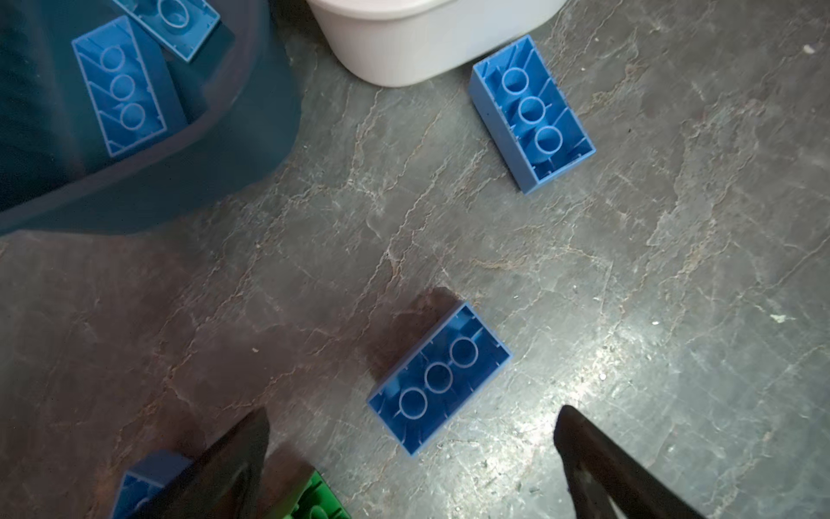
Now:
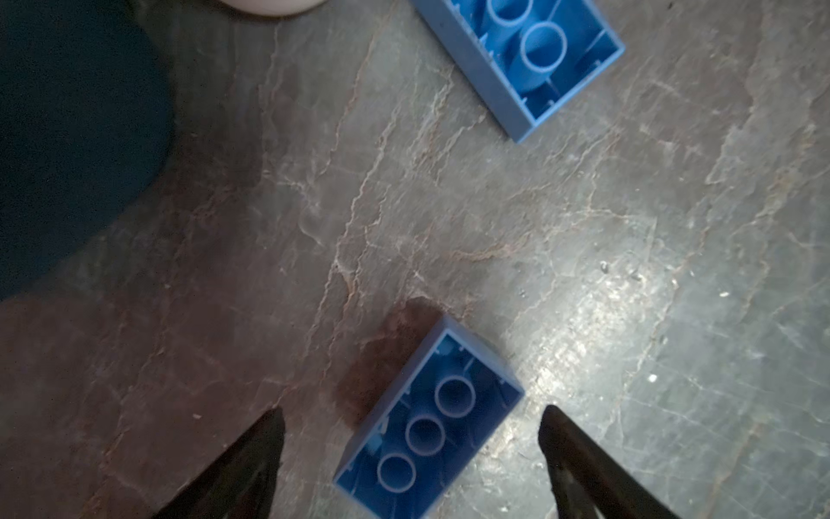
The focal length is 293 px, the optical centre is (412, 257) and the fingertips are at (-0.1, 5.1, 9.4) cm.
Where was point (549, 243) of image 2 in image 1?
[539, 265]
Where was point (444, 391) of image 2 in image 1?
[456, 347]
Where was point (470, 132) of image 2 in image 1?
[494, 181]
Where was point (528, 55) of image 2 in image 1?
[539, 142]
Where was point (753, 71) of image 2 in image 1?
[678, 179]
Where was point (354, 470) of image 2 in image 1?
[382, 396]
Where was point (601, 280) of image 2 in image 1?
[572, 298]
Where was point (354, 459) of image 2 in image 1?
[385, 386]
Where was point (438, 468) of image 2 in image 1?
[443, 405]
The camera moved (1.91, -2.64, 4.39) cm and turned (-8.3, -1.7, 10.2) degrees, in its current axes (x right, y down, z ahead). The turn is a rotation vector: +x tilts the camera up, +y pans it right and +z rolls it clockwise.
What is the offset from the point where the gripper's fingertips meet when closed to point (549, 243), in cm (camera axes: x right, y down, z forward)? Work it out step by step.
Same point in image 1: (539, 265)
Lens distortion: small
With the camera's turn undone = (539, 265) rotated by (8.3, 1.7, -10.2) degrees = (547, 198)
Disparity in y = 198 - 243 = -45 px
Pixels from centre = 198 - 257 = -59 px
Depth = (focal length * move down - pixels from centre * move ahead) / disparity = (293 * (-2.64) - (-59) * 4.39) / (-45) = (-773.52 - (-259.01)) / (-45) = -514.51 / (-45) = 11.4 cm
Right of the camera = (x - centre x) * depth / focal length = (549 - 412) * 11.4 / 293 = 5.3 cm
Down from the camera = (y - centre y) * depth / focal length = (243 - 257) * 11.4 / 293 = -0.5 cm
Offset = (right, down, depth) - fingertips = (5.3, -0.5, 11.4) - (-0.1, 5.1, 9.4) = (5.4, -5.6, 2.0) cm
Is that point where the fingertips would close? no
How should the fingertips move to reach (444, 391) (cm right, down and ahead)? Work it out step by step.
Same point in image 1: (456, 347)
Lens distortion: small
With the camera's turn undone = (456, 347) rotated by (8.3, 1.7, -10.2) degrees = (475, 293)
Disparity in y = 293 - 391 = -98 px
Pixels from centre = 293 - 257 = 36 px
Depth = (focal length * move down - pixels from centre * move ahead) / disparity = (293 * (-2.64) - 36 * 4.39) / (-98) = (-773.52 - 158.04) / (-98) = -931.56 / (-98) = 9.5 cm
Right of the camera: about 1.0 cm
Down from the camera: about 4.1 cm
Offset = (right, down, depth) - fingertips = (1.0, 4.1, 9.5) - (-0.1, 5.1, 9.4) = (1.1, -1.0, 0.1) cm
Is that point where the fingertips would close? maybe
